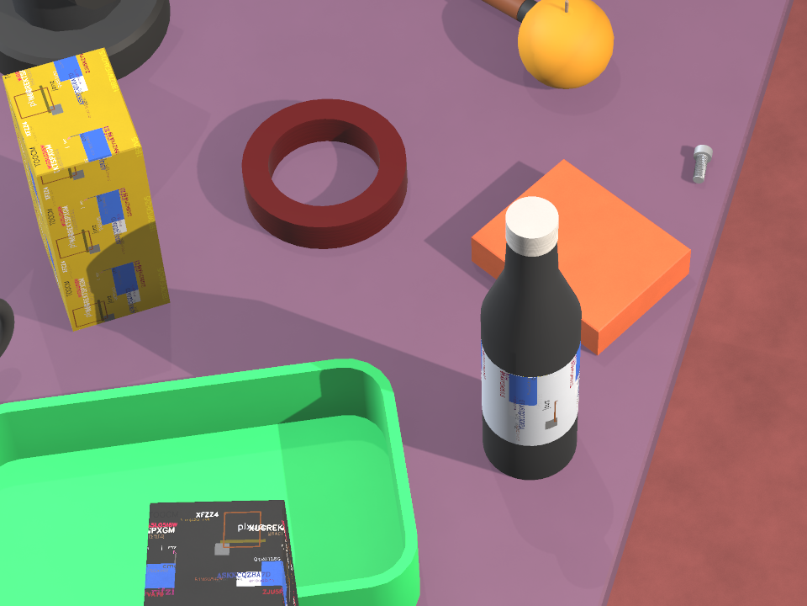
**Question:** Please determine how far apart the box near (88, 188) and the bottle near (530, 350) are.
**Answer:** ~0.30 metres

**Question:** Please determine how far apart the bolt near (701, 162) and the spot at pixel (472, 260) are.
**Answer:** ~0.17 metres

**Question:** Please determine how far apart the spot at pixel (562, 241) and the spot at pixel (617, 545) are.
**Answer:** ~0.22 metres

**Question:** Please determine how far apart the spot at pixel (248, 437) and the spot at pixel (461, 2) are.
**Answer:** ~0.40 metres

**Question:** Please determine how far apart the spot at pixel (758, 566) and the spot at pixel (516, 545) are.
**Answer:** ~0.88 metres

**Question:** From where this photo was taken, how far away is the box near (88, 188)?
**Answer:** ~1.59 metres

**Question:** camera to the bottle near (530, 350) distance pls
**Answer:** ~1.51 metres

**Question:** How far back from the lens is the bolt near (701, 162)?
**Answer:** ~1.76 metres

